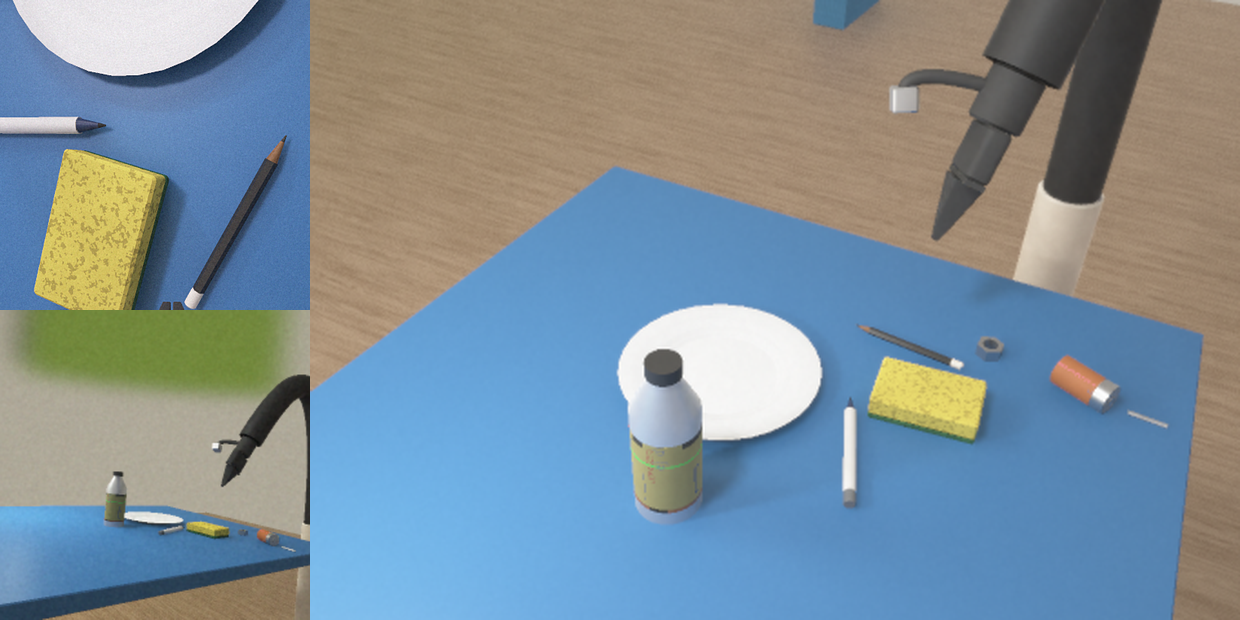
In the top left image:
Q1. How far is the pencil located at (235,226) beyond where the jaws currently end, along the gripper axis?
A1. 12 centimetres in the pointing direction.

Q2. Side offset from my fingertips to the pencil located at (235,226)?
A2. About 4 centimetres right, I think.

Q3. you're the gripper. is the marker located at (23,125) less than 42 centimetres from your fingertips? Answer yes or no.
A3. Yes

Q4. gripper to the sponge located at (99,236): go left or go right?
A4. The sponge located at (99,236)? left.

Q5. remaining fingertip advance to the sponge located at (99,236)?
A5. 13 centimetres from the fingertips.

